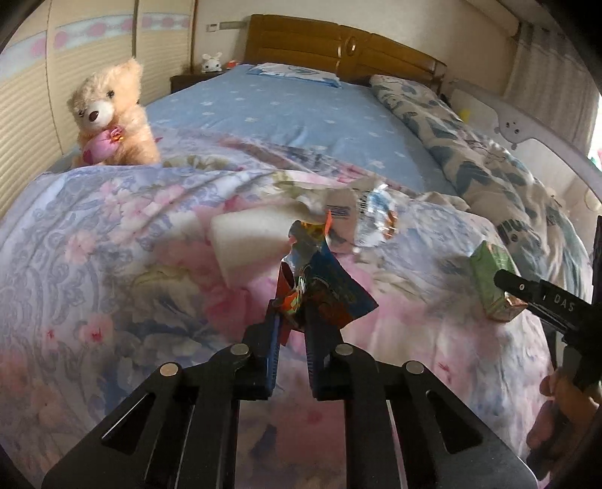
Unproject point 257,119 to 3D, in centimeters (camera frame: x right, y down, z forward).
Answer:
(-9.6, -37.5, 60.8)

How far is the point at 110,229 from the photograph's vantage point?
175 millimetres

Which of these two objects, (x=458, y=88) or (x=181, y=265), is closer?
(x=181, y=265)

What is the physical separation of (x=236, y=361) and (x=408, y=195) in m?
0.438

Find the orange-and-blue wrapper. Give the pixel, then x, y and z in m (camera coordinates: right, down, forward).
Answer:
(323, 286), at (0.017, 0.020, 0.117)

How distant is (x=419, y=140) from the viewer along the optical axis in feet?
2.541

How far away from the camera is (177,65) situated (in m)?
1.425

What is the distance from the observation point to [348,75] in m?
1.523

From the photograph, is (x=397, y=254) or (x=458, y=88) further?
(x=458, y=88)

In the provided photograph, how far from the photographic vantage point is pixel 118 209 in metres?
0.192

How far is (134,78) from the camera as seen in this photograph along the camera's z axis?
22.3 centimetres

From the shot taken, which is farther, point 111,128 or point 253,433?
point 111,128

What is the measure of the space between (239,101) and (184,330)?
864 millimetres

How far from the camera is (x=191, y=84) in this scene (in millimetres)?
1440

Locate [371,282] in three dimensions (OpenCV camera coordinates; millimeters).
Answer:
(65, 29, 177)

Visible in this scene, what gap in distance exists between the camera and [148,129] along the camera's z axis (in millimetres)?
314

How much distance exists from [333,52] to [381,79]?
0.467 meters

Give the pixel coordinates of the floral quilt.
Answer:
[113, 241]

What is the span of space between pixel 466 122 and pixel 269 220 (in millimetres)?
1883
